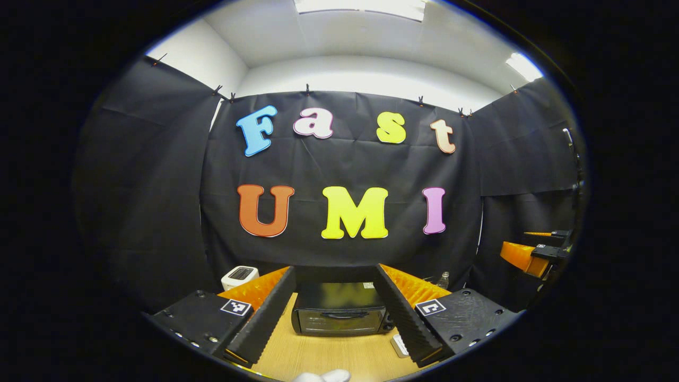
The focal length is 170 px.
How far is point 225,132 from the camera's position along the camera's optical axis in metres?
0.75

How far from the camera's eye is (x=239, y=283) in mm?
475

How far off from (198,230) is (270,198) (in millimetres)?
472

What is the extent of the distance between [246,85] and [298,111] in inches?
24.28

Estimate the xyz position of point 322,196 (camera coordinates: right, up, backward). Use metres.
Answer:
(-0.067, -0.007, -0.769)

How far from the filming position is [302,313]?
0.34 meters

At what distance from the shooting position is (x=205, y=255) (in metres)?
0.66

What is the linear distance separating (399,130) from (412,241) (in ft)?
2.22

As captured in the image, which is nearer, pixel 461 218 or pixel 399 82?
pixel 461 218

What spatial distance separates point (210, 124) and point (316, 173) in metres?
0.73

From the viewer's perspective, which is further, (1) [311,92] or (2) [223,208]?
(1) [311,92]

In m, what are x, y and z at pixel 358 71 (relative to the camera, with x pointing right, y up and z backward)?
(0.157, 1.023, -0.918)

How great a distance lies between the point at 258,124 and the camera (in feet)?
2.59

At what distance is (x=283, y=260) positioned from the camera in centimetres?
71.3

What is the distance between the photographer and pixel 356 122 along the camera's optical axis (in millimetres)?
822

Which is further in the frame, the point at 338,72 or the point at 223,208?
the point at 338,72

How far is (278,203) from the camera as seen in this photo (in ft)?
2.45

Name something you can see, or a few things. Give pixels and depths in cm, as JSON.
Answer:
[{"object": "electric oven", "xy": [339, 314], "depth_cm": 35.1}]
